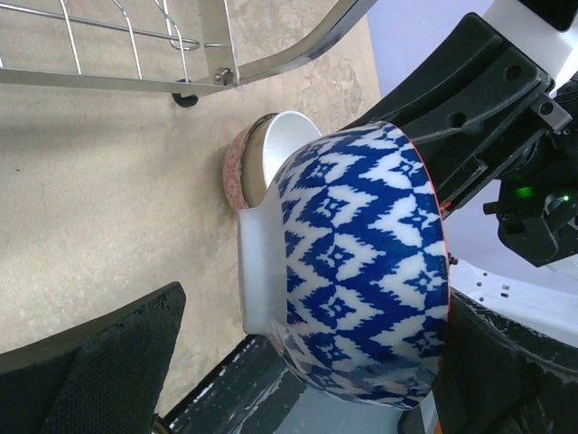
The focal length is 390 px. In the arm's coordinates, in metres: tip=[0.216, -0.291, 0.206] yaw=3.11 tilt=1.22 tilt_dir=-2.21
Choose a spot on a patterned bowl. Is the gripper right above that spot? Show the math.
Patterned bowl: pixel (344, 293)
Where the gripper would land: (60, 265)
Error right in the picture ≈ -0.028 m (measured parallel to the ground, though from here the point appears right of the landing spot)
Error up in the picture ≈ 0.002 m
Picture right, in the arm's axes = (cos(yaw), sin(yaw)) = (cos(3.11), sin(3.11)) = (-1.000, 0.032)
Picture up, in the arm's axes = (-sin(yaw), cos(yaw)) = (-0.032, -1.000)
Move = error right · picture right + error up · picture up = -0.028 · (-1.000, 0.032) + 0.002 · (-0.032, -1.000) = (0.028, -0.003) m
Goal = tip + move = (0.216, -0.291) + (0.028, -0.003) = (0.244, -0.294) m
Distance to move = √(0.028² + (-0.003)²) = 0.028 m
Lined up (within 0.02 m)? 0.028 ≥ 0.02, so no
